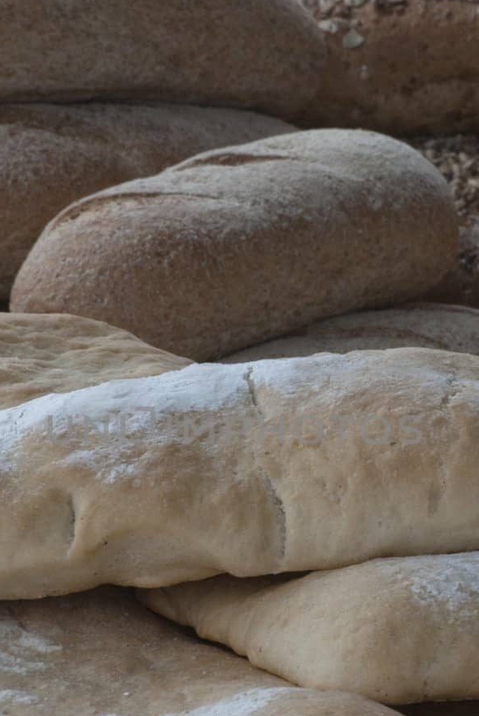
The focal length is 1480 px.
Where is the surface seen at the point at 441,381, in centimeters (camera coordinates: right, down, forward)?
(17, 2, 127)

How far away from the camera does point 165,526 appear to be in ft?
3.77

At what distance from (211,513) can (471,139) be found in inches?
94.5

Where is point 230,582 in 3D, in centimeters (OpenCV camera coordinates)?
(-1, 19, 123)

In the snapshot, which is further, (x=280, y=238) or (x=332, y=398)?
(x=280, y=238)

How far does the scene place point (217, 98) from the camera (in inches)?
110

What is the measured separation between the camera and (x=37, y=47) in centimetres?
251

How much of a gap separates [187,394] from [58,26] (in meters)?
1.43

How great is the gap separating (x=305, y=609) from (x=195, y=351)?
981 millimetres

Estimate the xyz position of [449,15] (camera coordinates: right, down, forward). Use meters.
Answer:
(0.46, -0.76, 3.31)

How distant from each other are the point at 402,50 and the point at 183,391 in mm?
2200

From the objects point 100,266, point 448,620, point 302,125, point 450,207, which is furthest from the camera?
point 302,125

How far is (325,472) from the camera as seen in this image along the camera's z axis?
1177mm

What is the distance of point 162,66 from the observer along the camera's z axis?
265 centimetres

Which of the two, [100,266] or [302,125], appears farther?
[302,125]

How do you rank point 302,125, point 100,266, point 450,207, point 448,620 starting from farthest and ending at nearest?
1. point 302,125
2. point 450,207
3. point 100,266
4. point 448,620

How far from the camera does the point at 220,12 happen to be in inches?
107

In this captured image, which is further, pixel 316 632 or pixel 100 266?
pixel 100 266

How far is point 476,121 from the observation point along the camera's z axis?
11.2 feet

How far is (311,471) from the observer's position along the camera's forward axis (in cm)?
118

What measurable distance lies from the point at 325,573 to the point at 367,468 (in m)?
0.09

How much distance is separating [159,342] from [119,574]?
35.0 inches

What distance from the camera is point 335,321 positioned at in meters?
2.27
